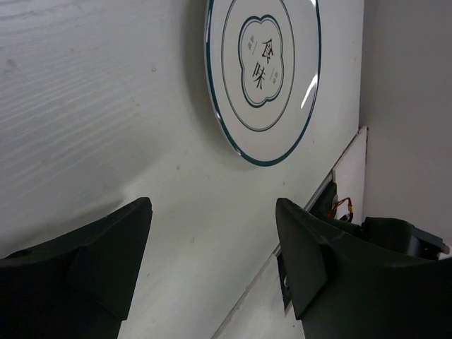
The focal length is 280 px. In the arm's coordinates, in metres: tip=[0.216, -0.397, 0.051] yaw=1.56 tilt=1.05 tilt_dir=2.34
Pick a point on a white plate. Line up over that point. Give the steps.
White plate: pixel (264, 42)
Spot straight below the gripper: (164, 189)
Gap right in the image: about 0.109 m
Gap up in the image: about 0.103 m
Image right, in the arm's axes = (cos(yaw), sin(yaw)) = (cos(1.56), sin(1.56)) = (0.011, 1.000)
Image up, in the arm's axes = (-sin(yaw), cos(yaw)) = (-1.000, 0.011)
Move = gap right * image right + gap up * image up = 0.109 * (0.011, 1.000) + 0.103 * (-1.000, 0.011) = (-0.102, 0.110) m
New position = tip + move = (0.216, -0.397) + (-0.102, 0.110) = (0.114, -0.287) m
Distance to move = sqrt((-0.102)^2 + 0.110^2) = 0.150 m
Lined up before the move (within 0.02 m)? 0.150 >= 0.02, so no
